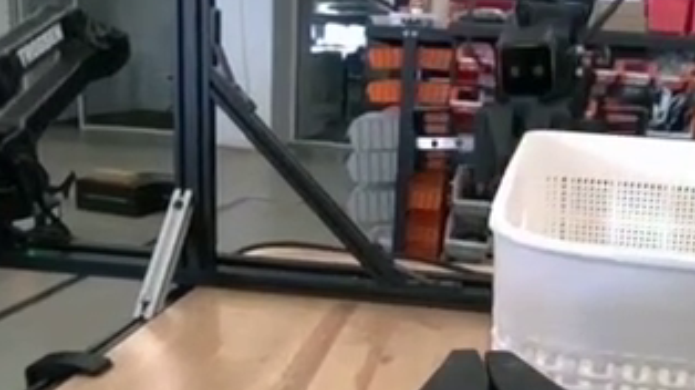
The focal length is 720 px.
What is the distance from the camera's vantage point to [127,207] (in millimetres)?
3658

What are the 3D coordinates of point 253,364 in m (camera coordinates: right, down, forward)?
(-0.077, 0.142, 0.596)

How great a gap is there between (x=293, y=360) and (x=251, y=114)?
0.28 m

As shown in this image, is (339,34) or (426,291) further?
(339,34)

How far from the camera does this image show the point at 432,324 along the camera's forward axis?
691mm

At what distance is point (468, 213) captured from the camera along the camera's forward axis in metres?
2.27

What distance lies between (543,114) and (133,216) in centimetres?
334.4

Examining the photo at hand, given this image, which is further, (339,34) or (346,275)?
(339,34)

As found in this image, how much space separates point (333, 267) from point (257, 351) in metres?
0.19

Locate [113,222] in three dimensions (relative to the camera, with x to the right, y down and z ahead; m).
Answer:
(-1.156, 0.147, 3.684)

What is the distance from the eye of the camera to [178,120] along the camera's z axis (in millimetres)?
767

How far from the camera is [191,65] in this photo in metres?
0.76

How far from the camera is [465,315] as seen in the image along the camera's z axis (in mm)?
720

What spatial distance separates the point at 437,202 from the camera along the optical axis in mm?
2442

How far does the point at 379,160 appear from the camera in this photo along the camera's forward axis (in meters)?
2.57

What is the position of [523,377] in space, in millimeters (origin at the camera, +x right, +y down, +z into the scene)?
(23, 24, 90)

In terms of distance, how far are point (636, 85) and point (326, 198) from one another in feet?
5.12

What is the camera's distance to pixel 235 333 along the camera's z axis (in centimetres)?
66.1

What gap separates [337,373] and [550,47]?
0.31 meters

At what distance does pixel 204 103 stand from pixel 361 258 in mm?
229
